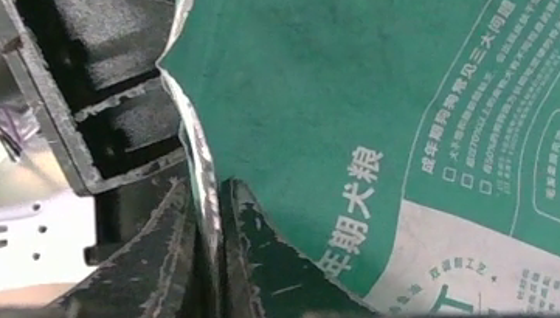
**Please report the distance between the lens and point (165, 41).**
18.9 centimeters.

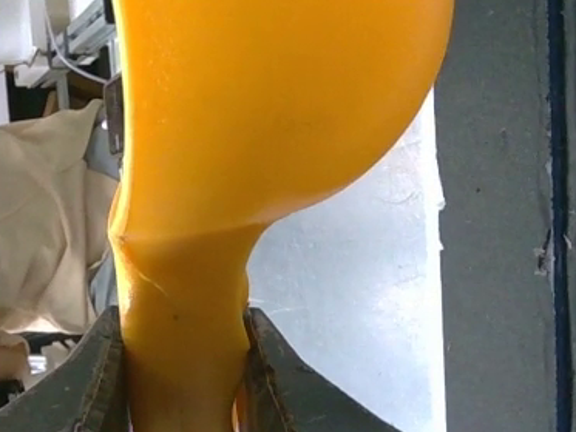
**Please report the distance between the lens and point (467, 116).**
29.0 centimeters.

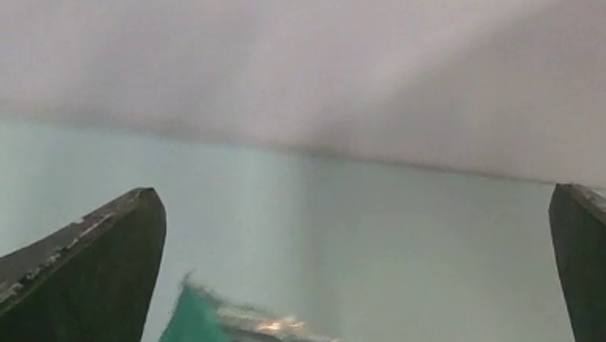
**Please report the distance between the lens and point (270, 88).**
85.1 centimeters.

